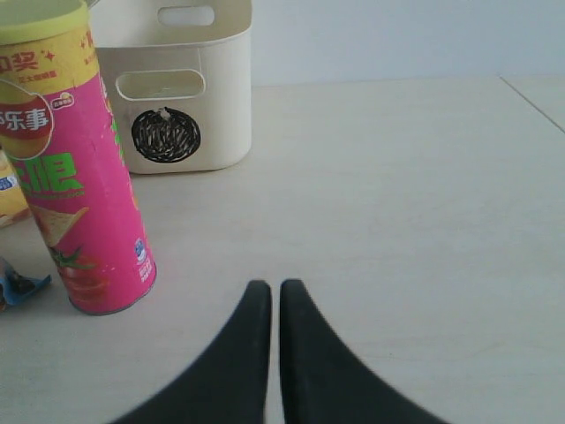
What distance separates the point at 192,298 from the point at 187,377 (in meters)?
0.271

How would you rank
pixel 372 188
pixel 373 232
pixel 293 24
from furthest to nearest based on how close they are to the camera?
pixel 293 24, pixel 372 188, pixel 373 232

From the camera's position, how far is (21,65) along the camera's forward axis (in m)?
0.217

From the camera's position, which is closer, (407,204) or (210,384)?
(210,384)

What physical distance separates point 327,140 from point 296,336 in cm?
44.7

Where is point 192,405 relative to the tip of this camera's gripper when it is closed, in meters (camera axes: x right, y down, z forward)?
(-0.012, -0.001, -0.057)

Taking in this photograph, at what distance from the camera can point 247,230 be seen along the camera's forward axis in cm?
39.4

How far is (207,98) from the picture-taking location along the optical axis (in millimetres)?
414

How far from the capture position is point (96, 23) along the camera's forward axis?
0.495 metres

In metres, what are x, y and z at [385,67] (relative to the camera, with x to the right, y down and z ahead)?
(0.154, -0.185, 0.644)

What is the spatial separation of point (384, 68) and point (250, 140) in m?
0.270

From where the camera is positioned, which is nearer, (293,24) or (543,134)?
(543,134)

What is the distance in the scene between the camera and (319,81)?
2.152 feet

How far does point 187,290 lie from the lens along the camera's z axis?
340 millimetres

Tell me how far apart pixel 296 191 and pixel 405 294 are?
6.16 inches

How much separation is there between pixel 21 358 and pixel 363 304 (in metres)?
0.240

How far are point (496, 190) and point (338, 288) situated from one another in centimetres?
20.6

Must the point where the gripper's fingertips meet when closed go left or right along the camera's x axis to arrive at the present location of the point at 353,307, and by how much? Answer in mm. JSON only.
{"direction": "right", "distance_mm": 54}

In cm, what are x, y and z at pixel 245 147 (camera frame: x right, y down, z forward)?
(-3.9, -5.2, 48.3)

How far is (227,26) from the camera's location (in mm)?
590

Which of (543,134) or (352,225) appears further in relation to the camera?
(543,134)

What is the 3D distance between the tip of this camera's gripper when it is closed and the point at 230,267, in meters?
0.243

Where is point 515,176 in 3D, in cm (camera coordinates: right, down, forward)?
(23.8, -1.7, 44.6)

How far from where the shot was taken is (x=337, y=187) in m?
0.442

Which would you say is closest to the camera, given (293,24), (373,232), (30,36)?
(30,36)

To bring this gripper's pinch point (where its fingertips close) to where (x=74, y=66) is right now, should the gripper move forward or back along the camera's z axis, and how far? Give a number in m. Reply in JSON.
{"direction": "forward", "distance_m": 0.112}

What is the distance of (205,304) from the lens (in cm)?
32.8
